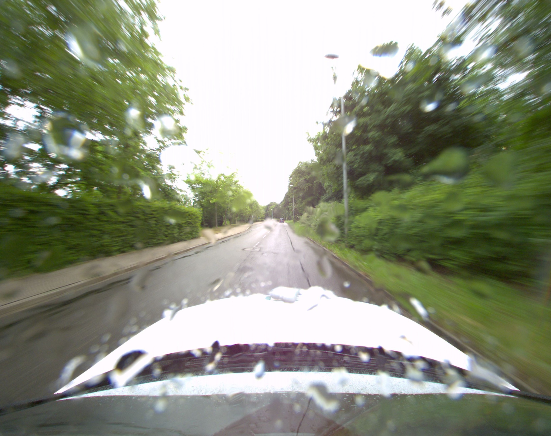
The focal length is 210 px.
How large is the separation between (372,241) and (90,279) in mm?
8047

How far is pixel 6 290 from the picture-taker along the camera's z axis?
4642 millimetres

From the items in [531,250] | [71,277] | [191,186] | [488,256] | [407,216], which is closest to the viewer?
[531,250]

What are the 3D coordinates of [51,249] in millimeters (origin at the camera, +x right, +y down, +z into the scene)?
(-7036, 998, 6353)

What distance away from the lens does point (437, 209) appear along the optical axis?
424 centimetres

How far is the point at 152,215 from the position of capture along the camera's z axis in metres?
11.3

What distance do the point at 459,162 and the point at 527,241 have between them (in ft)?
25.6

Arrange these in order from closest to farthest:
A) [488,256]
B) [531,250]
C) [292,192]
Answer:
[531,250] < [488,256] < [292,192]

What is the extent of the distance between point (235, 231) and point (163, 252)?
51.8 feet

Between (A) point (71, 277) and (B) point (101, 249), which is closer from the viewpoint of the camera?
(A) point (71, 277)

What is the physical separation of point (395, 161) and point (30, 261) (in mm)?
14339

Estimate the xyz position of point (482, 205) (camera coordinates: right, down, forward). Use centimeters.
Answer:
(360, -19, 364)

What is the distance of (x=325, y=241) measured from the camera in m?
11.1

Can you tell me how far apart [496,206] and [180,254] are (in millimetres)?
10594

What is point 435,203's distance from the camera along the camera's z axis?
4.58 m

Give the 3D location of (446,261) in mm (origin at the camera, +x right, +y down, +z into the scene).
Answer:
(3360, 883, 4138)

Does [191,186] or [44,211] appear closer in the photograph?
[44,211]

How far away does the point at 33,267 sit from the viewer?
235 inches

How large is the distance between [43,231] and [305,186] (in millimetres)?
38060

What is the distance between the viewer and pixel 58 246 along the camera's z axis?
21.8 feet

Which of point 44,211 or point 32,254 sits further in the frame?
point 44,211

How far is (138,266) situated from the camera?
7.19 metres

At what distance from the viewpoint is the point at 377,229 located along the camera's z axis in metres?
6.32
